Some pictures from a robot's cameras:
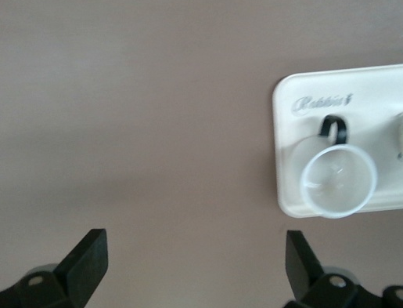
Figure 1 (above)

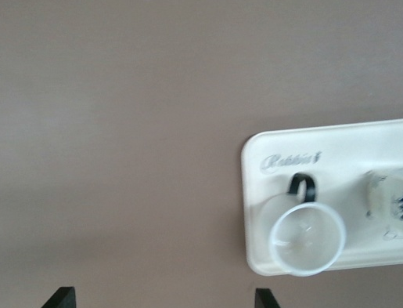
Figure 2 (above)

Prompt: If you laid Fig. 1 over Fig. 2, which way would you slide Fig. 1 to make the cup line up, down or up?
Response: Down.

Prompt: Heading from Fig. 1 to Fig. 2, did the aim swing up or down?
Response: Up.

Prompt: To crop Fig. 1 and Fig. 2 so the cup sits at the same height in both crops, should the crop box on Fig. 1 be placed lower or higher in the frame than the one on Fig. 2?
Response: Higher.

